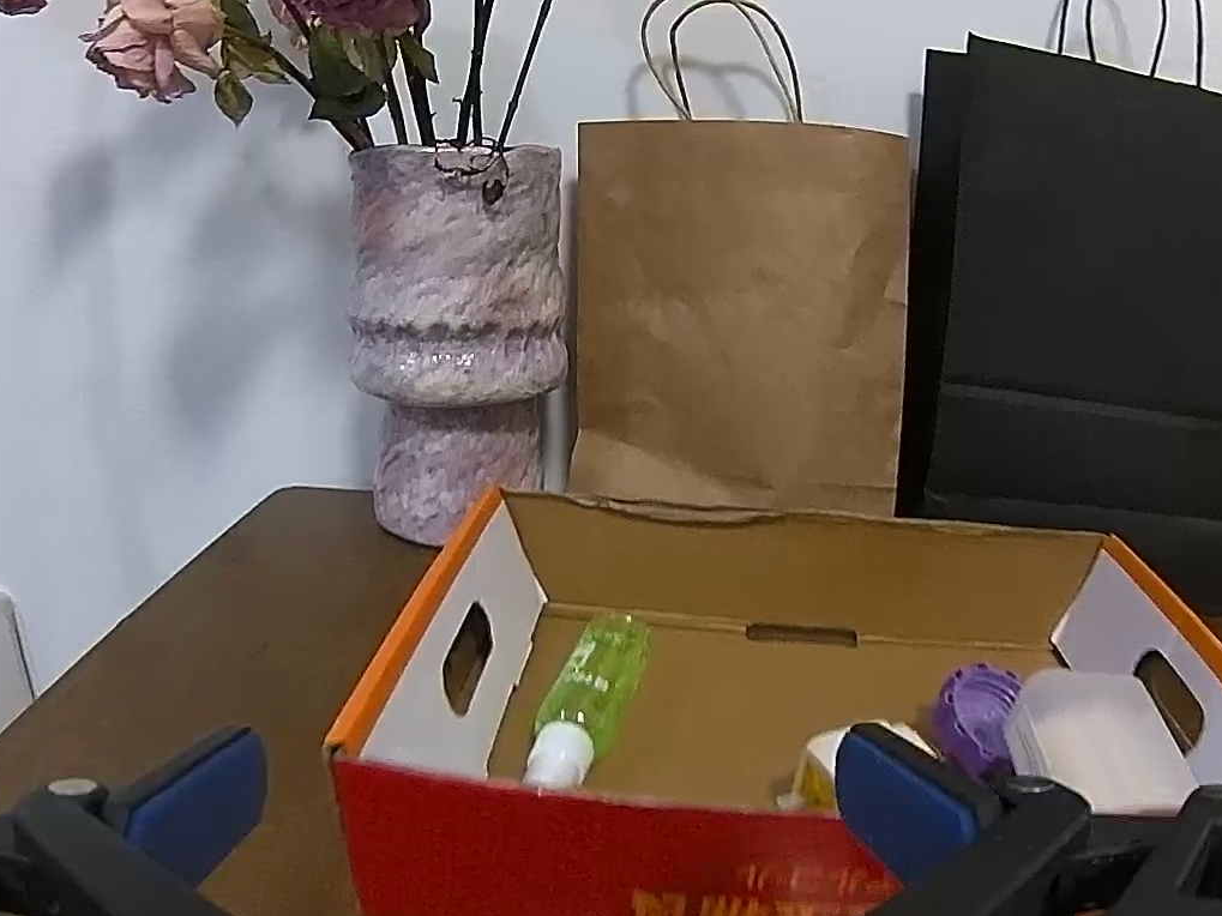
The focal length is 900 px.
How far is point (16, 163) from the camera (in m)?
0.618
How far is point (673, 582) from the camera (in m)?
0.453
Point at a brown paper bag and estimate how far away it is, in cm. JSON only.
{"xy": [740, 254], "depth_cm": 50.7}
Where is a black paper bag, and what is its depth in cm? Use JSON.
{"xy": [1107, 228], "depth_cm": 41.8}
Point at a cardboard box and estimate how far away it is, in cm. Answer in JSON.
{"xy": [787, 622], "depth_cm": 45.1}
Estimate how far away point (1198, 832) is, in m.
0.075
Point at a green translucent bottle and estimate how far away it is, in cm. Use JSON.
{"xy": [573, 725], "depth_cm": 33.2}
